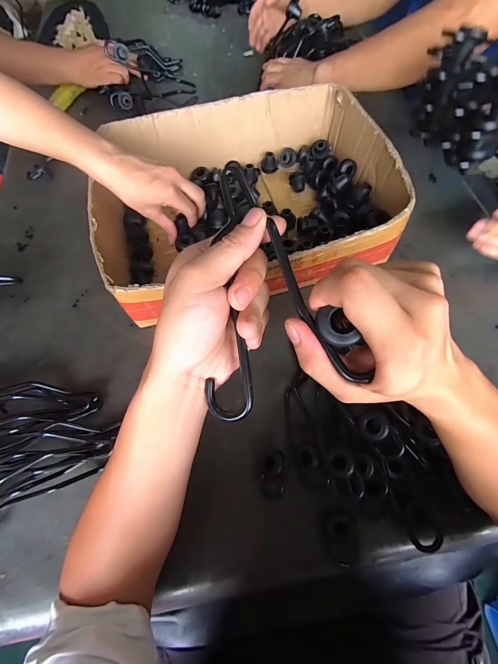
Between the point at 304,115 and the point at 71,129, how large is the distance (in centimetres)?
38.2

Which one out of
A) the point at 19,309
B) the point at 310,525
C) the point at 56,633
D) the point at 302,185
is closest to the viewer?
the point at 56,633

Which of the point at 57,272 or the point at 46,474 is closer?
the point at 46,474

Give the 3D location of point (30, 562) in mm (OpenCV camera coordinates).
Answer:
(-257, 271, 351)

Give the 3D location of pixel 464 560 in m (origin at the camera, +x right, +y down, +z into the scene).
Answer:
(0.286, 0.305, 0.398)

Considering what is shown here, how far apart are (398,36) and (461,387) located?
55.0 centimetres

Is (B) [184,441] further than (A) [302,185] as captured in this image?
No

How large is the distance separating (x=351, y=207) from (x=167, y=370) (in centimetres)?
44.7

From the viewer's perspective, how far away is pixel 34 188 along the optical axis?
608mm

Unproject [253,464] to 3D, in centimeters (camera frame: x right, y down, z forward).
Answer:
(0.5, 17.3, 38.8)

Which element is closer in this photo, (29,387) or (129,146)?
(29,387)

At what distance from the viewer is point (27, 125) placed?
39.2 centimetres

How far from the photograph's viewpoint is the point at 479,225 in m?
0.425

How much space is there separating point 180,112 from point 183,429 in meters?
0.509

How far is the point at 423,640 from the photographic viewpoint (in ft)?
1.201

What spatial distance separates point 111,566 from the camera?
247 millimetres

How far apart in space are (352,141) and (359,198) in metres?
0.111

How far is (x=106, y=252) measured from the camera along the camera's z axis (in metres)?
0.407

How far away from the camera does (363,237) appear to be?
0.385m

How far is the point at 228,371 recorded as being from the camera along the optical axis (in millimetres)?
218

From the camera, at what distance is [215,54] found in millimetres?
802

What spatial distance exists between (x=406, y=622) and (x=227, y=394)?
1.170 feet

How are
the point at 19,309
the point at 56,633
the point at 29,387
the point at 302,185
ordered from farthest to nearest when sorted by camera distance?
1. the point at 302,185
2. the point at 19,309
3. the point at 29,387
4. the point at 56,633
